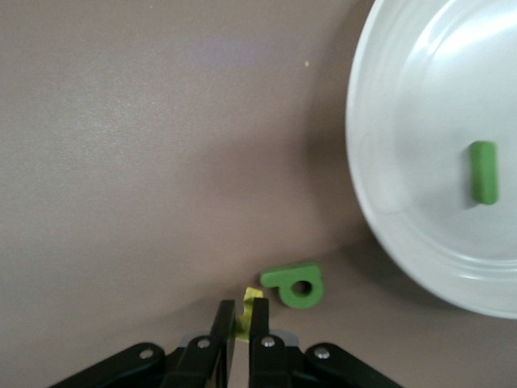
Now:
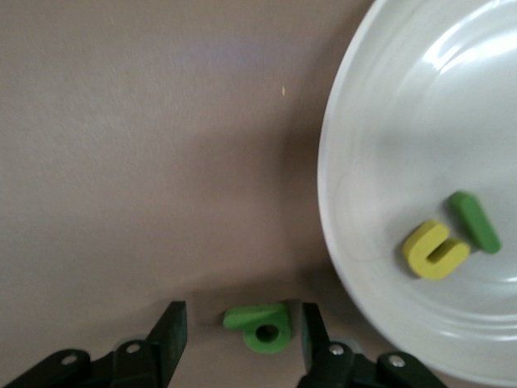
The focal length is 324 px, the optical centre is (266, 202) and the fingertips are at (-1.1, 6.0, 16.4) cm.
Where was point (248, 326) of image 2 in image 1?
[283, 284]
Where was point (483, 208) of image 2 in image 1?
[496, 157]
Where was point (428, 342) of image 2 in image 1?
[449, 283]
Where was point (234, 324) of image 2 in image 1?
[270, 282]
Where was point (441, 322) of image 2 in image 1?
[458, 267]
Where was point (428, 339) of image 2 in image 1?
[448, 281]
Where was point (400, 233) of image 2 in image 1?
[420, 193]
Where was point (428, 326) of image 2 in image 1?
[448, 271]
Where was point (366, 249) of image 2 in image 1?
[392, 206]
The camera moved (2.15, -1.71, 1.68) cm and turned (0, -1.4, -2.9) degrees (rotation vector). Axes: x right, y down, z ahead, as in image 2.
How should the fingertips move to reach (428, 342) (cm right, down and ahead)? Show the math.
Match in image 1: (449, 283)
Lens distortion: small
Without the rotation = (449, 283) rotated by (0, 1.4, 2.9) degrees = (455, 294)
Shift in y = 294 - 342 = -48 px
Pixels from centre = 294 - 202 = 92 px
Depth = (focal length * move down - pixels from centre * move ahead) / shift = (324 * (-1.71) - 92 * 1.68) / (-48) = (-554.04 - 154.56) / (-48) = -708.6 / (-48) = 14.8 cm
Right of the camera = (x - centre x) * depth / focal length = (428 - 266) * 14.8 / 324 = 7.4 cm
Down from the camera = (y - centre y) * depth / focal length = (342 - 202) * 14.8 / 324 = 6.4 cm
Offset = (right, down, depth) - fingertips = (7.4, 6.4, 14.8) - (-1.1, 6.0, 16.4) = (8.5, 0.4, -1.6) cm
Would the fingertips close on that exact spot? no
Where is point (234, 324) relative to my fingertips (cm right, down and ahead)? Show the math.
Match in image 1: (270, 282)
Lens distortion: small
Without the rotation = (270, 282) rotated by (0, 1.4, 2.9) degrees = (274, 282)
Shift in y = 282 - 324 = -42 px
Pixels from centre = 282 - 202 = 80 px
Depth = (focal length * move down - pixels from centre * move ahead) / shift = (324 * (-1.71) - 80 * 1.68) / (-42) = (-554.04 - 134.4) / (-42) = -688.44 / (-42) = 16.4 cm
Right of the camera = (x - centre x) * depth / focal length = (234 - 266) * 16.4 / 324 = -1.6 cm
Down from the camera = (y - centre y) * depth / focal length = (324 - 202) * 16.4 / 324 = 6.2 cm
Offset = (right, down, depth) - fingertips = (-1.6, 6.2, 16.4) - (-1.1, 6.0, 16.4) = (-0.5, 0.2, 0.0) cm
Would the fingertips close on that exact spot? yes
